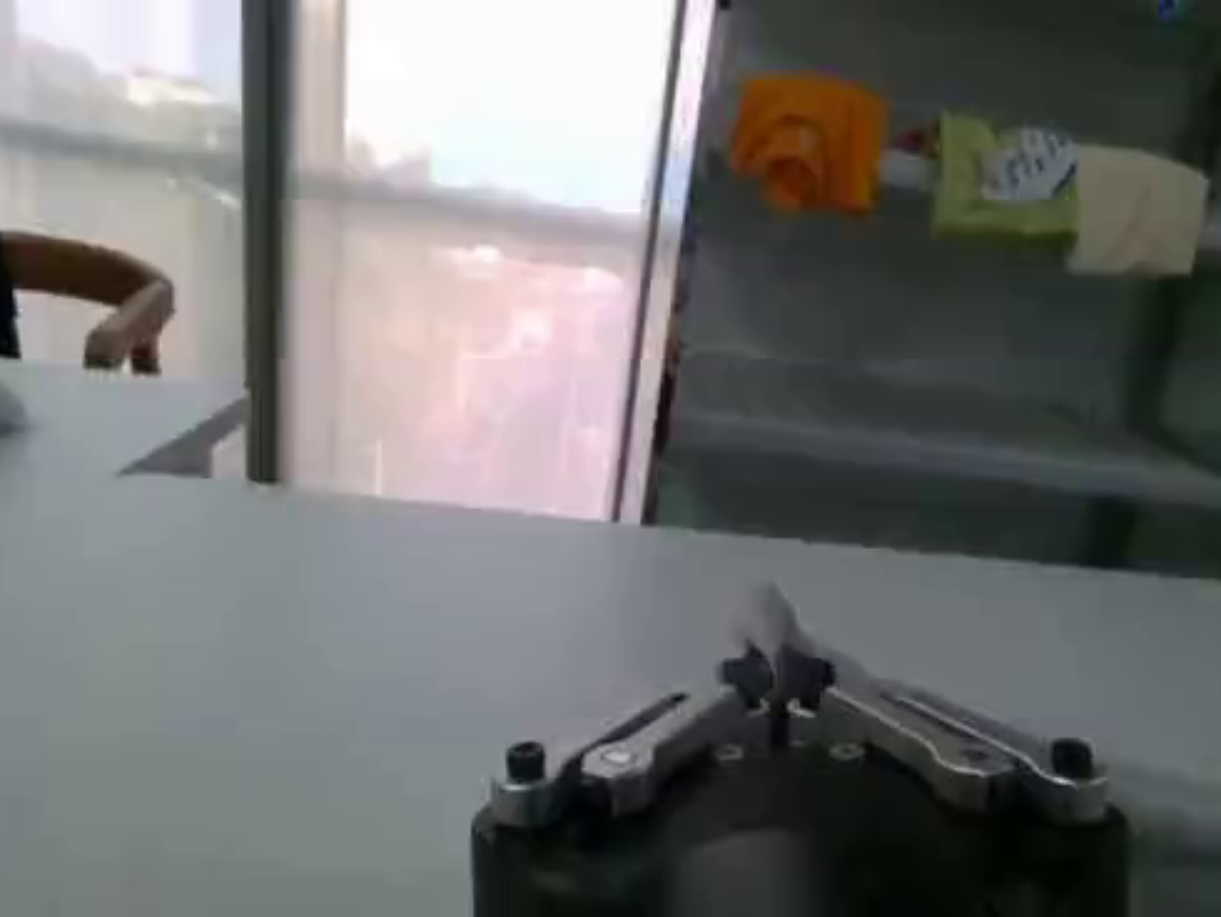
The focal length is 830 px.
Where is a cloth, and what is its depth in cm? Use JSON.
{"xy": [811, 123], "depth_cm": 97.0}
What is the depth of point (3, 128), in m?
1.413
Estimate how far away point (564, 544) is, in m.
0.481
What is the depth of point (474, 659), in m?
0.358
